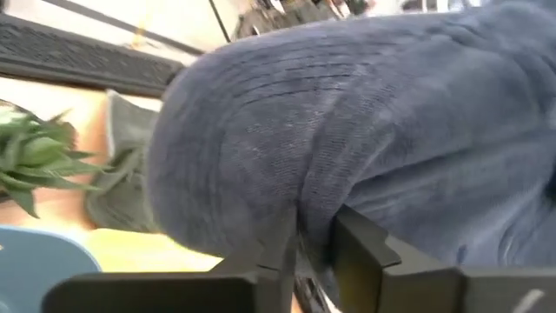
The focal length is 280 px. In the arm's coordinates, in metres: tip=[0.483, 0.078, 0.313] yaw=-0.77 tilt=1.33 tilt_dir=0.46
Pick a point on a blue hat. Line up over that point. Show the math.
Blue hat: pixel (365, 130)
Spot straight below the gripper: (306, 208)
Error right in the picture ≈ -0.017 m, ignoring height (the point only appears right of the landing spot because of the viewpoint)
Error up in the picture ≈ 0.006 m
Picture right, in the arm's axes = (cos(yaw), sin(yaw)) = (cos(-0.77), sin(-0.77)) = (0.718, -0.696)
Picture up, in the arm's axes = (-sin(yaw), cos(yaw)) = (0.696, 0.718)
Move = error right × picture right + error up × picture up = -0.017 × (0.718, -0.696) + 0.006 × (0.696, 0.718) = (-0.008, 0.016) m
New position = tip + move = (0.483, 0.078) + (-0.008, 0.016) = (0.475, 0.094) m
Length of the move = √((-0.008)² + 0.016²) = 0.018 m
Already lined up (within 0.02 m)? 0.018 < 0.02, so yes
